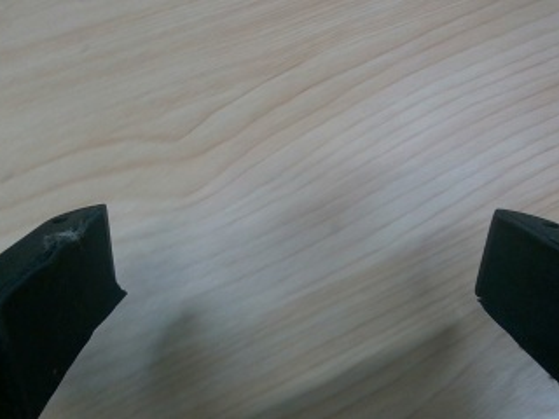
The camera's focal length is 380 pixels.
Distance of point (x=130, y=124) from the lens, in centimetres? 14.8 cm.
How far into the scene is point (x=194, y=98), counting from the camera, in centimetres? Looks like 15.1 cm.
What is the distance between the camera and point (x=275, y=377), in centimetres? I'd say 10.3 cm.
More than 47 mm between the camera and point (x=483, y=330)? yes
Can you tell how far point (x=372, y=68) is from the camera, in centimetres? Roughly 15.2 cm.
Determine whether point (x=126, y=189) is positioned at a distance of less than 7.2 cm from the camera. no
